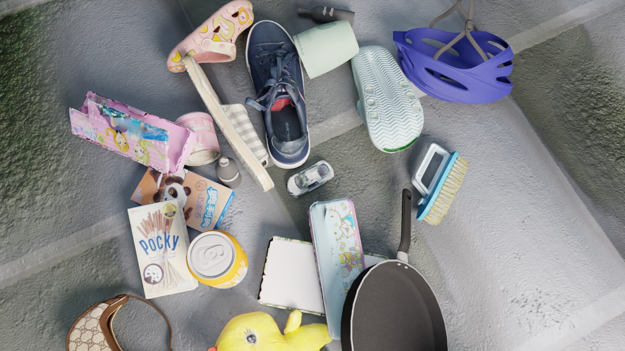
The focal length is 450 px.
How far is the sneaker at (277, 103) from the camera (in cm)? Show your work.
Edge pixels: (268, 19), (283, 168)
True span across the view ≈ 26.5 cm
Span in pixels = √((283 − 268)² + (168 − 19)²) = 150 px
Depth = focal length × true span ÷ span in pixels = 450 × 26.5 ÷ 150 = 79.5 cm
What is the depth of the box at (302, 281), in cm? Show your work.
Edge pixels: (271, 237), (387, 258)
True span across the view ≈ 19.3 cm
Span in pixels = √((387 − 271)² + (258 − 237)²) = 118 px
Depth = focal length × true span ÷ span in pixels = 450 × 19.3 ÷ 118 = 73.6 cm
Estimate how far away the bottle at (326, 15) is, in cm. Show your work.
Edge pixels: (297, 12), (354, 18)
True span across the view ≈ 11.3 cm
Span in pixels = √((354 − 297)² + (18 − 12)²) = 57 px
Depth = focal length × true span ÷ span in pixels = 450 × 11.3 ÷ 57 = 89.2 cm
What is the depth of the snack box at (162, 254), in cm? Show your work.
Edge pixels: (153, 203), (172, 294)
True span across the view ≈ 15.1 cm
Span in pixels = √((172 − 153)² + (294 − 203)²) = 93 px
Depth = focal length × true span ÷ span in pixels = 450 × 15.1 ÷ 93 = 73.1 cm
